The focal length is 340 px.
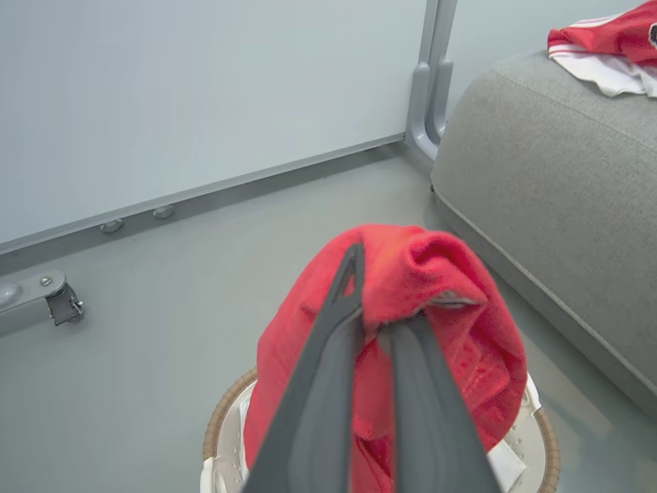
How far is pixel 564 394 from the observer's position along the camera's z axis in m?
0.443

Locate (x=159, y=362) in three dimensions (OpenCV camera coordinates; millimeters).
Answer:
(-240, 166, 502)

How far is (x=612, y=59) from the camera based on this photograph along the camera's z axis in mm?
355

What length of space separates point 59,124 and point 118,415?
0.401m

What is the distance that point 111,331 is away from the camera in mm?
536

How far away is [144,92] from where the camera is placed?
1.618 ft

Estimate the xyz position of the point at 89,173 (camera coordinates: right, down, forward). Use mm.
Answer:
(-367, -113, 538)

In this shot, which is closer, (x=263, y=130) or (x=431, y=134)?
(x=263, y=130)

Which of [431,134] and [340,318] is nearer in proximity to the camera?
[340,318]

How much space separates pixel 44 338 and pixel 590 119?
793mm

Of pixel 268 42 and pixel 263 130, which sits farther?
pixel 263 130

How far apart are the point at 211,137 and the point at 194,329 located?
31.6 centimetres

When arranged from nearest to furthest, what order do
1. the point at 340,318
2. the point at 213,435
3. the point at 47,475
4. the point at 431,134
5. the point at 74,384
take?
the point at 340,318 → the point at 213,435 → the point at 47,475 → the point at 74,384 → the point at 431,134

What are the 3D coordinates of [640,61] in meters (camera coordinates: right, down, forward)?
(0.349, -0.207, 0.323)

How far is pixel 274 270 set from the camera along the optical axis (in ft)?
1.986

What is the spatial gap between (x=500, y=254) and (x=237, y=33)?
20.12 inches

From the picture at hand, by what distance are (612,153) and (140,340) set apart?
25.90 inches

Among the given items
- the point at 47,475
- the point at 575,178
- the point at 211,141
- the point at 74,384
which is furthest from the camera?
the point at 211,141

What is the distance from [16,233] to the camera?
0.549 metres

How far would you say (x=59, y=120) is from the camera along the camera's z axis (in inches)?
18.61

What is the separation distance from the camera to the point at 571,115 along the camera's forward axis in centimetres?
34.8

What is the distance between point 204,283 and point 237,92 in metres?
0.323

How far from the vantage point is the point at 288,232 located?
0.663 meters
